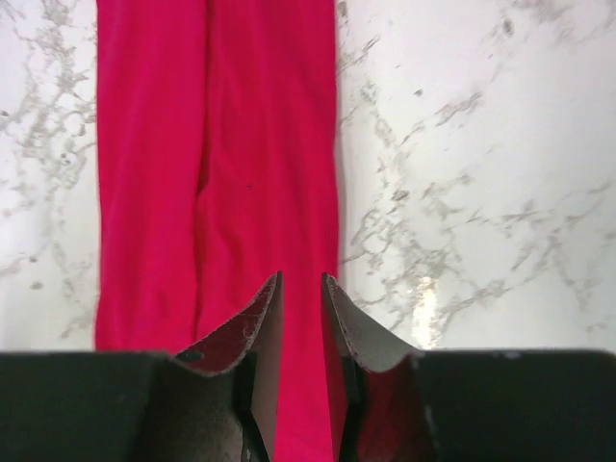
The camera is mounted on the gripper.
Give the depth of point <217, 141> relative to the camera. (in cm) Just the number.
31.4
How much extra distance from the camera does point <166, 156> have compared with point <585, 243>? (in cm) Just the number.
5.8
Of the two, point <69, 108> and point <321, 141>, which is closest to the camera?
point <321, 141>
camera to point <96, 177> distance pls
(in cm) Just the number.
34.3
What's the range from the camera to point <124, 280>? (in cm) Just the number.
32.6
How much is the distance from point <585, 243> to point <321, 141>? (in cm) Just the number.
20.5
